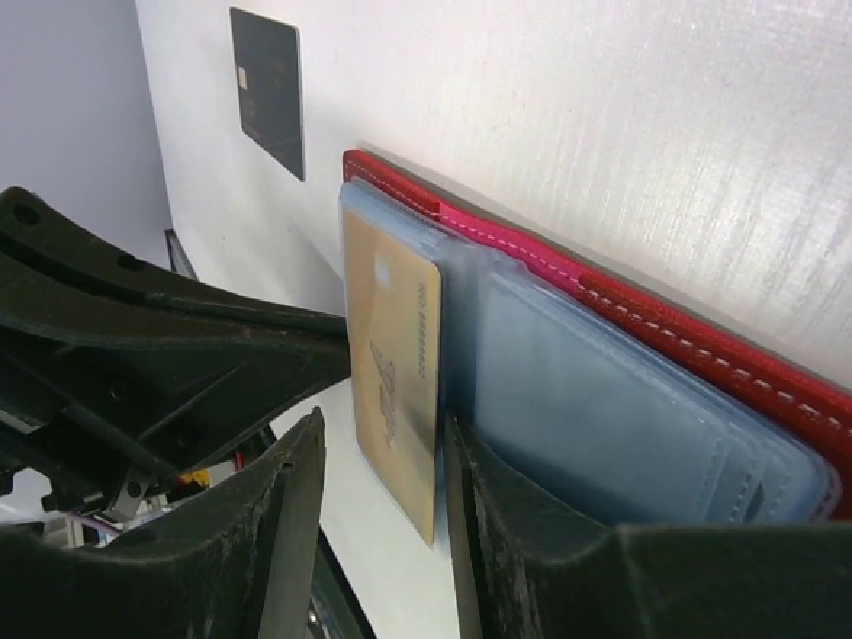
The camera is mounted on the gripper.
Would cropping away the left half of the photo leave the part of the red cover @ (823,414) in it?
1. yes 2. no
1. yes
If the gold-orange credit card @ (394,283) got shoved toward the black card @ (264,42), would it move to the right from the camera's view?
1. yes 2. no
2. no
Shove the gold-orange credit card @ (394,283) away from the black card @ (264,42): does it go right or left in this picture?
1. left 2. right
2. right
If you moved straight from the lens to each object at the same pace, which trip, to the black card @ (264,42) or the gold-orange credit card @ (394,283), would be quicker?
1. the gold-orange credit card 2. the black card
1. the gold-orange credit card
Does dragging the red cover @ (823,414) rightward take it away from the middle of the image?
1. yes 2. no
1. yes
